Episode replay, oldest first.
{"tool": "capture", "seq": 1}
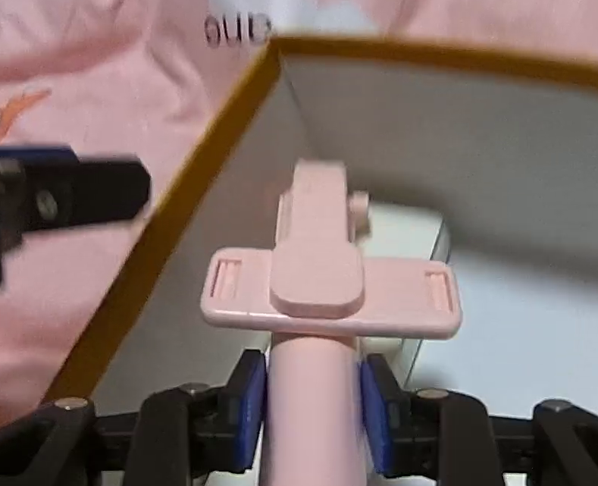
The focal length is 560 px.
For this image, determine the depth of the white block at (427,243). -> It's about 23.5 centimetres away.
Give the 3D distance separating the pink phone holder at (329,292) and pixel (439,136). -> My estimate is 10.0 centimetres.
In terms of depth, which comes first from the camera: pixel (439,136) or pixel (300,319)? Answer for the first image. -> pixel (300,319)
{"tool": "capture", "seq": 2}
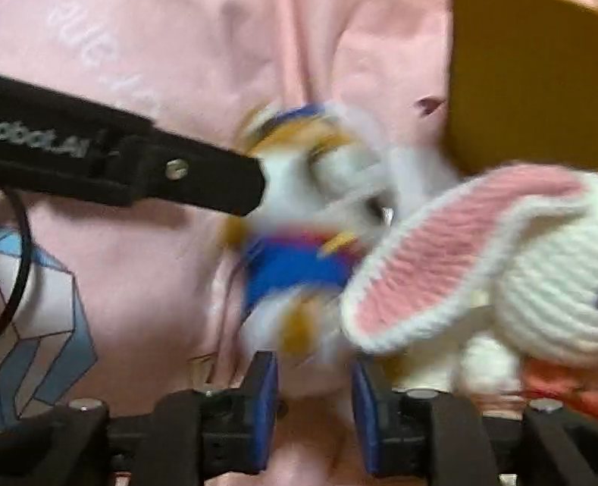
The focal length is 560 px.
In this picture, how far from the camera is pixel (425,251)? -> It's about 15.9 centimetres away.
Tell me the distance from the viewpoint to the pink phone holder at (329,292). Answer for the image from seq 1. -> The depth is 13.8 centimetres.
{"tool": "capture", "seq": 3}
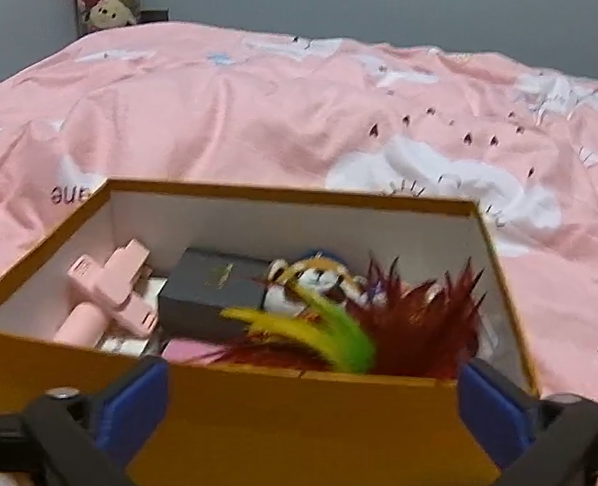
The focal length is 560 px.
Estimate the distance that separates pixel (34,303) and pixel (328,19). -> Somewhere around 195.9 centimetres.
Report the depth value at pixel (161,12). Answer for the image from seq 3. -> The camera is 219.7 centimetres from pixel (161,12).
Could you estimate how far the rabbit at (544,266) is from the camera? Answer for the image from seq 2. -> The depth is 14.4 centimetres.
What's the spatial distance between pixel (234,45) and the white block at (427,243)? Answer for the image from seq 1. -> They're about 16.2 centimetres apart.
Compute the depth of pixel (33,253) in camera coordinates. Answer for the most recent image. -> Somewhere near 34.0 centimetres.
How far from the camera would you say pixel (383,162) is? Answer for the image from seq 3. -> 59.8 centimetres.
